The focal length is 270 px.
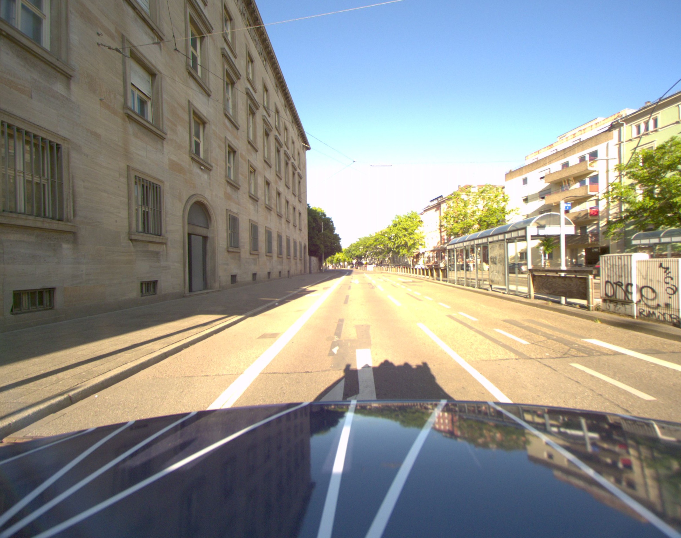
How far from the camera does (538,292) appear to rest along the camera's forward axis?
340 inches

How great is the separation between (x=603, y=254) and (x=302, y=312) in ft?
142

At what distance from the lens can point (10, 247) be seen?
242 inches

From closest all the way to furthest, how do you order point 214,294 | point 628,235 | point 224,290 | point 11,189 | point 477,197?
1. point 11,189
2. point 214,294
3. point 224,290
4. point 628,235
5. point 477,197

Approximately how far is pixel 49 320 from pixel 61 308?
0.36 metres

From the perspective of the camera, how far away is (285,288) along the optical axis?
18346mm

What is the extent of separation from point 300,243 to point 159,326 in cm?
2872

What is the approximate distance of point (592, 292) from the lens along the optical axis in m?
6.38

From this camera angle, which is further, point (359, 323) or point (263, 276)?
point (263, 276)

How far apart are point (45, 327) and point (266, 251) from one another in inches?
629

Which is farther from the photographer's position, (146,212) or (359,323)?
(146,212)

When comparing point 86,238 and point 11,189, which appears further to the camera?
point 86,238

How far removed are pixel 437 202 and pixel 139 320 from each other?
6368 cm

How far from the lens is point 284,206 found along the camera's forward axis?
28.2 meters

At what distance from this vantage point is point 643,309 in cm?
530

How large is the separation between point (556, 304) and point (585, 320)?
8.20 ft

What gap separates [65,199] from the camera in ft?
23.6

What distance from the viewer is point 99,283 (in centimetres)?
811

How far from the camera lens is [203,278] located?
14.2 m

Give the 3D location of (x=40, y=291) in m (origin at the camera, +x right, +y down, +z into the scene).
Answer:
(-7.06, 0.53, 6.68)

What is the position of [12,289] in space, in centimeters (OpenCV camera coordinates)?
(-710, 44, 618)

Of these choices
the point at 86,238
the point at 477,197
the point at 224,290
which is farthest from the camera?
the point at 477,197

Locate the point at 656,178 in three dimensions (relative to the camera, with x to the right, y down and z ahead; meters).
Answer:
(25.04, -7.13, 19.64)
